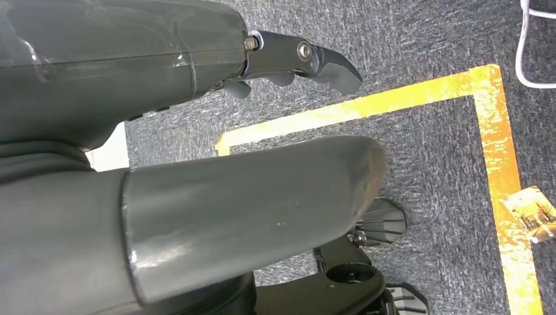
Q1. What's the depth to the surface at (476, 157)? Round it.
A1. 50 cm

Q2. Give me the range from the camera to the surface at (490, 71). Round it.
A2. 48 cm

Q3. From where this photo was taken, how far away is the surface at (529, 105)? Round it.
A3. 46 cm

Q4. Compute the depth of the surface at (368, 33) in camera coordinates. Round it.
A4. 59 cm

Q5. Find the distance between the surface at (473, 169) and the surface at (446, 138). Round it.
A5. 7 cm

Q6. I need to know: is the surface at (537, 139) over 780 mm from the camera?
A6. no

